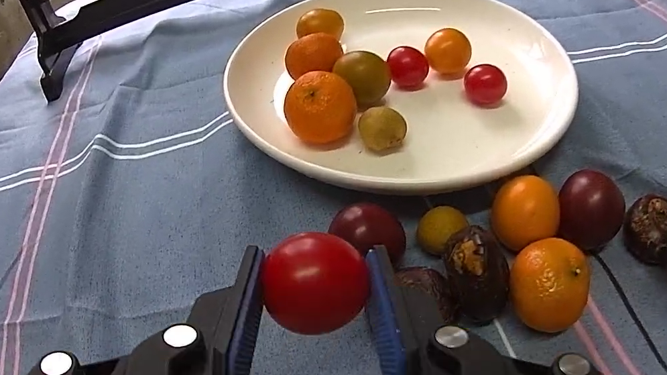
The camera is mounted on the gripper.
To get the red tomato @ (314, 278) over to the dark shrivelled fruit @ (653, 229), would it have to move closer to the camera or farther from the camera?
=> Farther.
Is the red tomato @ (314, 278) a place that the white plate @ (459, 144) reaches by moving closer to the camera or farther from the camera?
=> Closer.
How do I get the white plate @ (459, 144) to the location of the big orange mandarin @ (321, 105)? Answer in camera directions: left/right, up/down, forward/back. [mm]
=> 88 mm left / 22 mm up / 7 mm back.
